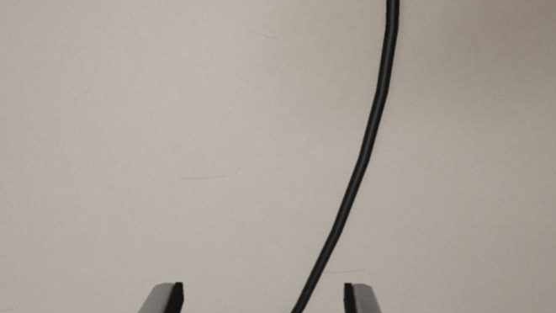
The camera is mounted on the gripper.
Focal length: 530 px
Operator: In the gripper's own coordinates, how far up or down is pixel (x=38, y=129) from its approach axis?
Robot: A correction of 0.012m up.
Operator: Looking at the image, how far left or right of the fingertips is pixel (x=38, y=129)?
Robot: Best guess: 0.111m to the left.
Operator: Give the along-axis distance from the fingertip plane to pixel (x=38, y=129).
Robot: Looks like 0.098m.
